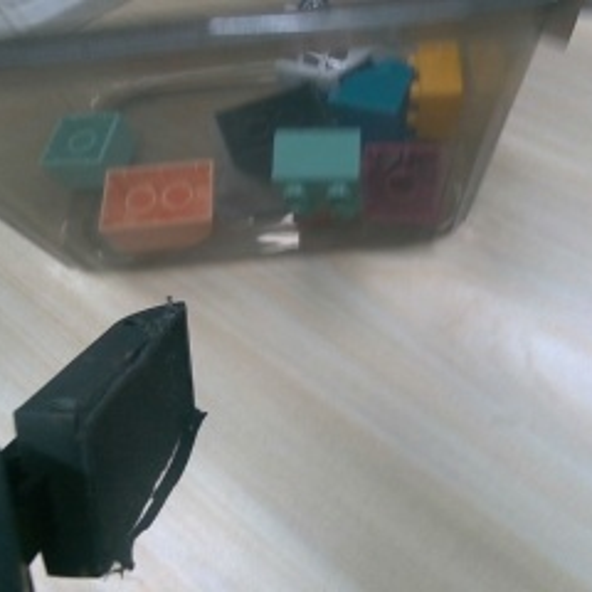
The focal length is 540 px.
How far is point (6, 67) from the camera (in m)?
0.12
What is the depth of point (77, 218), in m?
0.20
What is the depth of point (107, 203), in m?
0.20
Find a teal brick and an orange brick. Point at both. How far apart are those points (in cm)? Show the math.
Teal brick: pixel (90, 146), depth ~ 16.6 cm
Orange brick: pixel (156, 213), depth ~ 20.6 cm
Offset in the image plane ~ 1.6 cm
Depth offset = 20.6 - 16.6 = 4.0 cm
Distance = sqrt(offset in the image plane**2 + depth offset**2) = sqrt(1.6**2 + 4.0**2) = 4.3 cm
